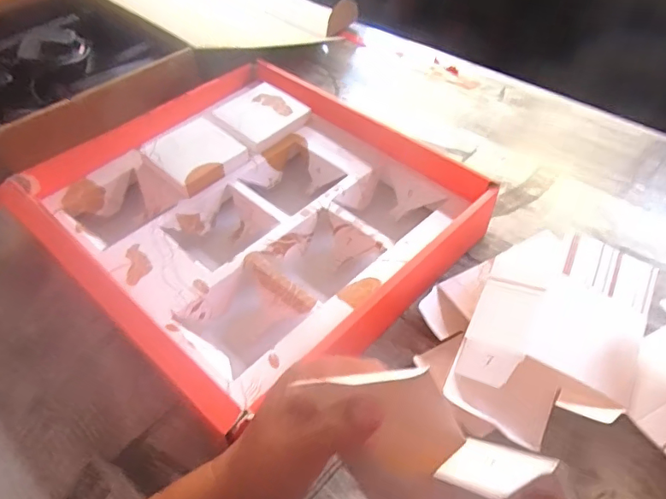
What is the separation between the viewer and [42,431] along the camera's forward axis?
0.42 meters

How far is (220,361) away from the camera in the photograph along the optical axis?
420 mm

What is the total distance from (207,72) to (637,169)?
56.7 centimetres

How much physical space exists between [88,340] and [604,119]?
0.67 m

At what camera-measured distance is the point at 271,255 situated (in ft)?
1.60

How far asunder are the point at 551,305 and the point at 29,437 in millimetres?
443

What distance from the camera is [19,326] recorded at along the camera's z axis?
0.49m

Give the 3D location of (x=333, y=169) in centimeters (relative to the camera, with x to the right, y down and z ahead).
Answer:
(0.0, -8.9, 57.0)

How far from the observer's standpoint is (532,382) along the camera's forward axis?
1.315ft

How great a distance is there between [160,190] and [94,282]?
6.43 inches

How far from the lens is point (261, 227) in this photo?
540 millimetres

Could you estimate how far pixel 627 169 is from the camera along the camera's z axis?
1.999 ft

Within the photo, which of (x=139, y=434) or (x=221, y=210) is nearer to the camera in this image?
(x=139, y=434)

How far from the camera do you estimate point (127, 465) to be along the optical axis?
0.40 metres

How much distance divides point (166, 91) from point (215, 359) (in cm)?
43.4

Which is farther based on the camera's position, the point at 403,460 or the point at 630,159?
the point at 630,159

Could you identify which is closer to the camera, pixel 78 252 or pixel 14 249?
pixel 78 252

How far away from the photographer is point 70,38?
71.4cm

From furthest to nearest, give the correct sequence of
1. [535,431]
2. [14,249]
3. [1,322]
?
[14,249] > [1,322] > [535,431]

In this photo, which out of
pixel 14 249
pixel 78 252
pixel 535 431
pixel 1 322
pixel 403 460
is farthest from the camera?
pixel 14 249

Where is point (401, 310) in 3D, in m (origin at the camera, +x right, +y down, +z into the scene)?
(0.063, 0.056, 0.475)

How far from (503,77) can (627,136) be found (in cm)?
19.4

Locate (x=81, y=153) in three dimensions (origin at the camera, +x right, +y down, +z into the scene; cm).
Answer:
(-27.9, -10.7, 56.9)
